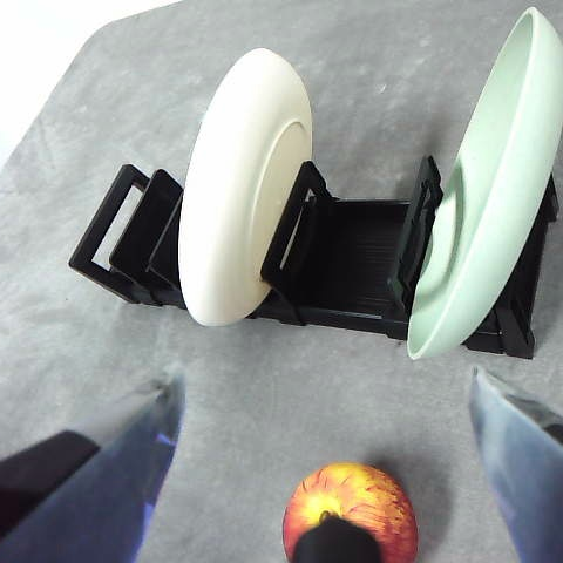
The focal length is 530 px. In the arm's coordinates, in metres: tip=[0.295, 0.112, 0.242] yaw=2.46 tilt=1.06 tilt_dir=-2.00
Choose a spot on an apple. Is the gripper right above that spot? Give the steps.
Apple: pixel (351, 506)
Where the gripper would land: (486, 542)
Gap right in the image ≈ -0.058 m
Gap up in the image ≈ 0.011 m
Image right, in the arm's axes = (cos(yaw), sin(yaw)) = (cos(2.46), sin(2.46)) = (-0.777, 0.630)
Image up, in the arm's axes = (-sin(yaw), cos(yaw)) = (-0.630, -0.777)
Move = gap right * image right + gap up * image up = -0.058 * (-0.777, 0.630) + 0.011 * (-0.630, -0.777) = (0.038, -0.045) m
Goal = tip + move = (0.295, 0.112) + (0.038, -0.045) = (0.333, 0.067) m
Length of the move = sqrt(0.038^2 + (-0.045)^2) = 0.059 m
Lined up (within 0.02 m)? 0.059 >= 0.02, so no
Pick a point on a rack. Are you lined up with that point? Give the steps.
Rack: pixel (343, 251)
Where the gripper would land: (486, 542)
Gap right in the image ≈ -0.078 m
Gap up in the image ≈ 0.225 m
Image right, in the arm's axes = (cos(yaw), sin(yaw)) = (cos(2.46), sin(2.46)) = (-0.777, 0.630)
Image up, in the arm's axes = (-sin(yaw), cos(yaw)) = (-0.630, -0.777)
Move = gap right * image right + gap up * image up = -0.078 * (-0.777, 0.630) + 0.225 * (-0.630, -0.777) = (-0.081, -0.224) m
Goal = tip + move = (0.295, 0.112) + (-0.081, -0.224) = (0.214, -0.112) m
Length of the move = sqrt((-0.081)^2 + (-0.224)^2) = 0.238 m
Lined up (within 0.02 m)? 0.238 >= 0.02, so no
